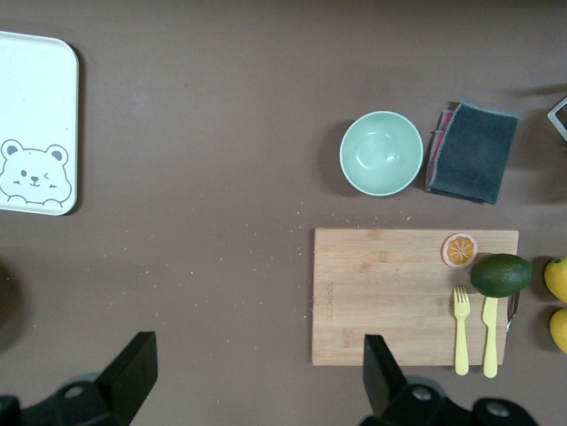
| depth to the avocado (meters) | 0.51 |
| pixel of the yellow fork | column 462, row 329 |
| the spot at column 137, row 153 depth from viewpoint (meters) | 0.55 |
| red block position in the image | No red block visible |
